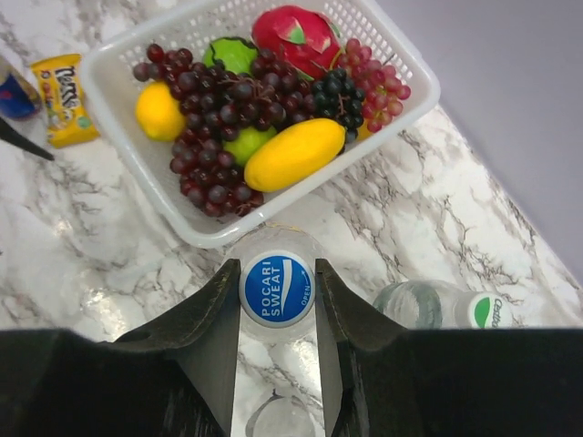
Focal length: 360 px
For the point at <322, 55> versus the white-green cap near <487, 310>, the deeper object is the point at <322, 55>.
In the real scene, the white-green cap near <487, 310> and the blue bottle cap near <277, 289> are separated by 6.7 in, point to point.
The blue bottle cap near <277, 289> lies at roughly 5.1 in from the camera.
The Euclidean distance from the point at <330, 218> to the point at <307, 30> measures 9.1 in.
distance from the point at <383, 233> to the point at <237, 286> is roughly 14.8 in
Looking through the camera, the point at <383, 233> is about 18.8 in away.
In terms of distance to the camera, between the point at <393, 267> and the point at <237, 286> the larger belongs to the point at <393, 267>.
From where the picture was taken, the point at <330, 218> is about 18.7 in away.
